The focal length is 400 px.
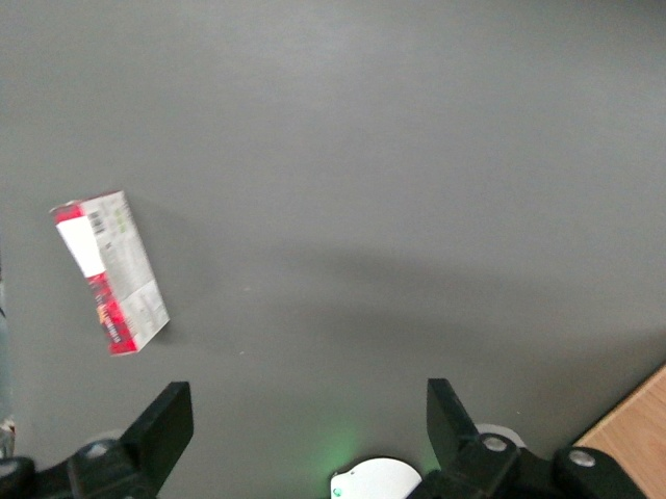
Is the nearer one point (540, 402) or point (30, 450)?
point (540, 402)

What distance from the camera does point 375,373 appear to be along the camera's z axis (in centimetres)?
65.9

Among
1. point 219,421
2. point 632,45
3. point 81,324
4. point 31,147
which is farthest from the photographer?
point 219,421

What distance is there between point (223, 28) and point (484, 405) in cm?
68.8

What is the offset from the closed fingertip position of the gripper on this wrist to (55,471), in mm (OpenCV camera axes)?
(-61, 4, -59)

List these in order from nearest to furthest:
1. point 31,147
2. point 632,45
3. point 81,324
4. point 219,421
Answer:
point 632,45, point 31,147, point 81,324, point 219,421

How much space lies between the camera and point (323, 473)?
724 millimetres

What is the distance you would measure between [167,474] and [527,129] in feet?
1.865

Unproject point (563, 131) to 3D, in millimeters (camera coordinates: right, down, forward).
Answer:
(305, -166, 538)

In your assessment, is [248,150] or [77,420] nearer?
[248,150]

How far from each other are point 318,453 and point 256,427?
0.394 ft

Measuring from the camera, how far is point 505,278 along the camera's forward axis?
23.68 inches

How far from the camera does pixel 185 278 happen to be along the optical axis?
2.049 feet

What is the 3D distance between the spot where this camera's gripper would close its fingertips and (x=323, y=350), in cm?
49.8

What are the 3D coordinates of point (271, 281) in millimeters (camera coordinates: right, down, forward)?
(-99, 40, 619)

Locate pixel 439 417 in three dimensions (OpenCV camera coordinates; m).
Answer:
(0.033, 0.052, 0.130)

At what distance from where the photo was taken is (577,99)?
1.724 ft

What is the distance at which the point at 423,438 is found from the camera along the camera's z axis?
2.267ft

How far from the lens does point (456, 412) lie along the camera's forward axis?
0.120 metres

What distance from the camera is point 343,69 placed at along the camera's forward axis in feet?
1.730

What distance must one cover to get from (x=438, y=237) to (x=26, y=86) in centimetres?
61.1

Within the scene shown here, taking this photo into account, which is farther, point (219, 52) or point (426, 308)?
point (426, 308)

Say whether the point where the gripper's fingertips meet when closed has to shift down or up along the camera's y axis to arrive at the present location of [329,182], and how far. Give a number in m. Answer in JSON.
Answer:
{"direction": "up", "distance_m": 0.155}

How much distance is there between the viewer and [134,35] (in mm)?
527

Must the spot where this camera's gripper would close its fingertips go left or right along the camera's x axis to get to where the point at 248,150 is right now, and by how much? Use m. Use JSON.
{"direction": "left", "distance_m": 0.110}

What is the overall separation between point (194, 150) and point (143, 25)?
167 mm

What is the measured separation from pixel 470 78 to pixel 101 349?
70.3 centimetres
